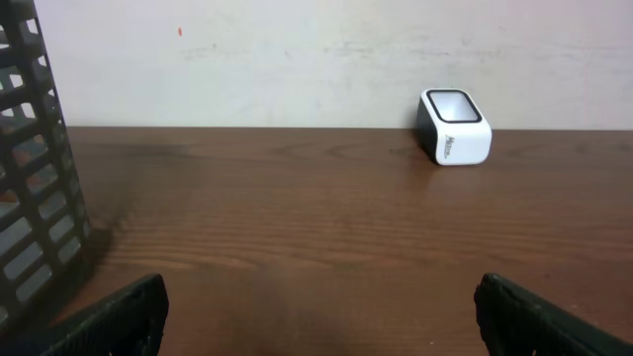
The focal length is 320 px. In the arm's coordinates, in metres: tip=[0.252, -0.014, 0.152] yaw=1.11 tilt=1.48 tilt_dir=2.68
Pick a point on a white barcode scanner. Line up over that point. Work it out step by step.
White barcode scanner: at (453, 128)
Spot straight below the gripper: below the picture
Error right in the picture ≈ 0.202 m
Error up in the picture ≈ 0.385 m
Picture right, in the arm's axes = (cos(yaw), sin(yaw)) = (cos(1.11), sin(1.11)) = (0.445, 0.896)
Picture up, in the arm's axes = (-sin(yaw), cos(yaw)) = (-0.896, 0.445)
Move = error right × picture right + error up × picture up = 0.202 × (0.445, 0.896) + 0.385 × (-0.896, 0.445) = (-0.255, 0.352) m
Goal = tip + move = (0.252, -0.014) + (-0.255, 0.352) = (-0.003, 0.338) m
Length of the move = √((-0.255)² + 0.352²) = 0.435 m
Lined up already (within 0.02 m)? 0.435 ≥ 0.02, so no
